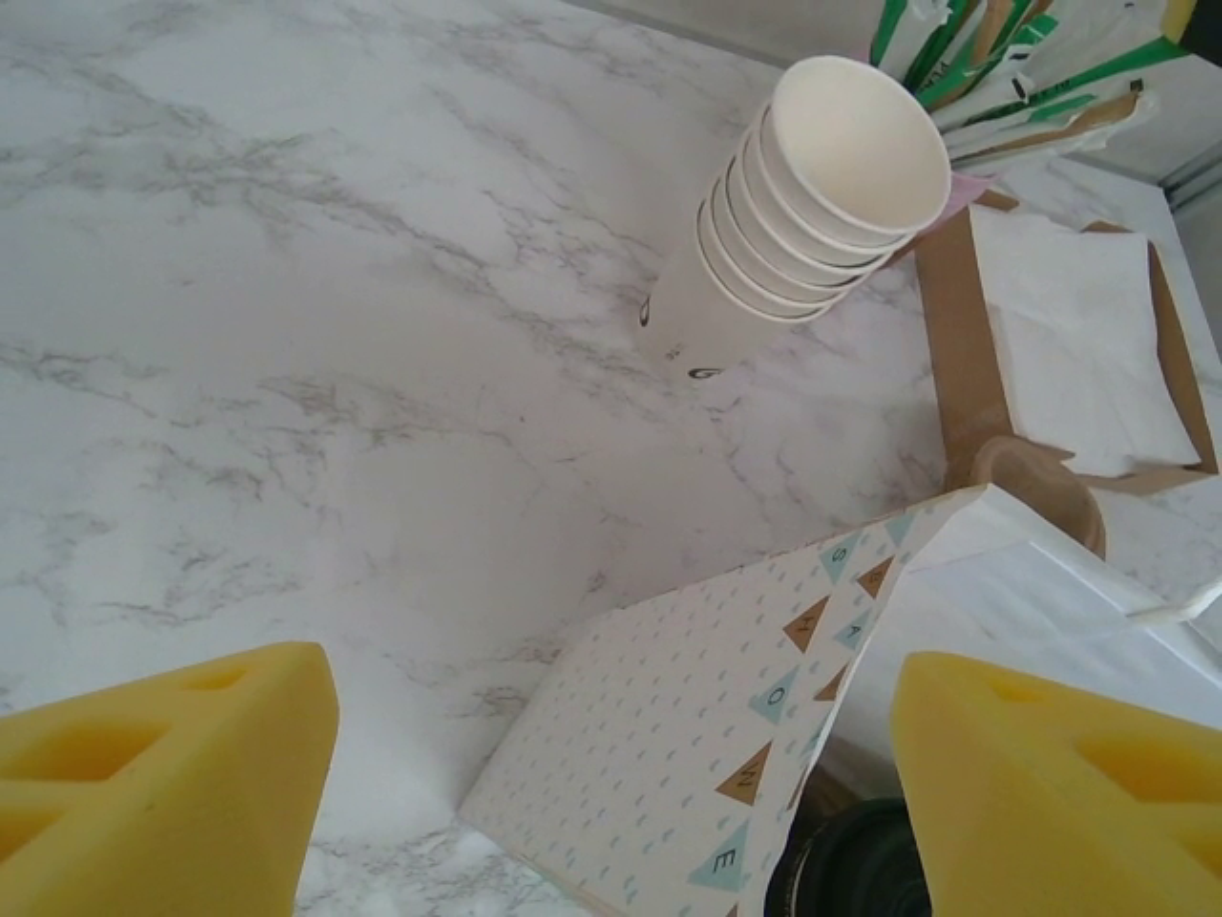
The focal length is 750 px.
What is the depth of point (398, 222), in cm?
43.7
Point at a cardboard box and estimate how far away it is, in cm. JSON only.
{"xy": [974, 409], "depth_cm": 51.4}
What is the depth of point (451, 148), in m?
0.467
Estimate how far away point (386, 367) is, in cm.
40.6
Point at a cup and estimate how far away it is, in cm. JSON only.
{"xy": [854, 151], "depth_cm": 32.9}
